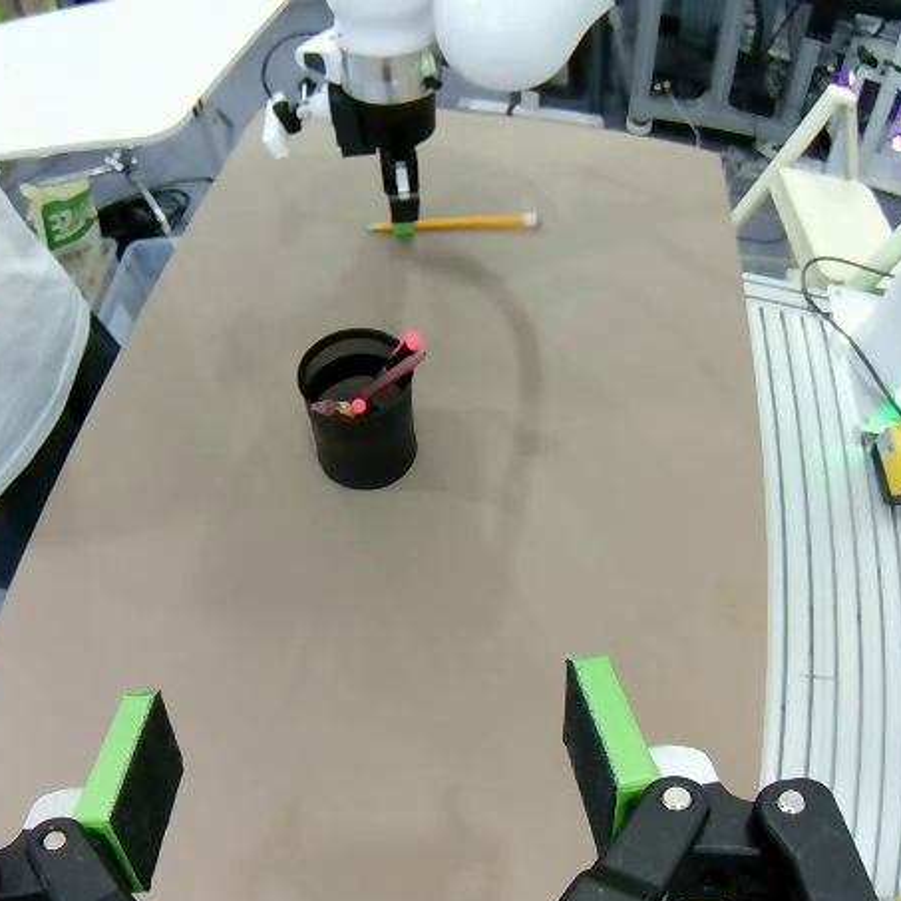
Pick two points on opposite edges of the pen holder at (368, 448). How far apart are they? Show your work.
Physical size: about 12.4 cm
Edges: (342, 330), (383, 486)
Size in the image = sqrt((383 - 342)^2 + (486 - 330)^2) = 161 px
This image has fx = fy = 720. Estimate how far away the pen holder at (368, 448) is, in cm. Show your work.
Depth = focal length * physical size / size in the image = 720 * 12.4 / 161 = 55.5 cm
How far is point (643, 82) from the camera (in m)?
2.072
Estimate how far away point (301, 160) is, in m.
0.805
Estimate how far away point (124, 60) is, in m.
1.015
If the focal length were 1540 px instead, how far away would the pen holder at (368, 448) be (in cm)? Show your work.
Depth = focal length * physical size / size in the image = 1540 * 12.4 / 161 = 118.6 cm
